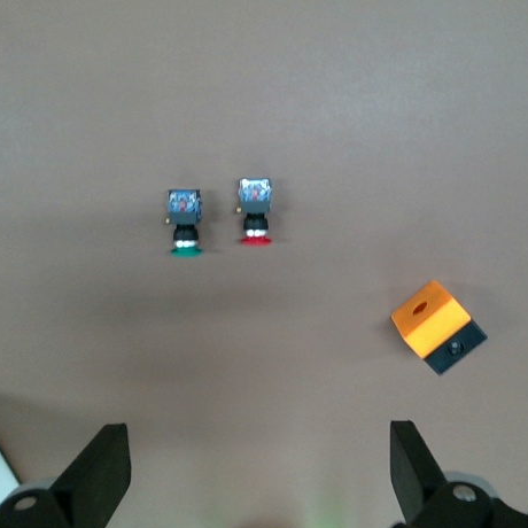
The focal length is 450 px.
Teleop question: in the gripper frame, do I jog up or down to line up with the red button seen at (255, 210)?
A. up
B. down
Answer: A.
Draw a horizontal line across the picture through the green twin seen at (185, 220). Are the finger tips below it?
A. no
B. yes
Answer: B.
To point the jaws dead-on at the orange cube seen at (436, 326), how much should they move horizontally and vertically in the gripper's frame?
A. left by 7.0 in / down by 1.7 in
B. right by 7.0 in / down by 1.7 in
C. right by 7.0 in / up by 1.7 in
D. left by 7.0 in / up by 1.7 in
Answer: B.
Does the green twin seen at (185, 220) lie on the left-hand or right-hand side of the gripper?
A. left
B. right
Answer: A.
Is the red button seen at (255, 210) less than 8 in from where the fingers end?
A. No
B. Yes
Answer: A.
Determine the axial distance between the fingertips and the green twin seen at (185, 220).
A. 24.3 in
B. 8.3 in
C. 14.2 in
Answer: C.
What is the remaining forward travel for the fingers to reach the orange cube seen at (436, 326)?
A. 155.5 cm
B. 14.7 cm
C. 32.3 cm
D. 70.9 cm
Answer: C.
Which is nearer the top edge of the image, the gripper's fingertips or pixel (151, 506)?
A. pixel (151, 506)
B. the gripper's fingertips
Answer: B.
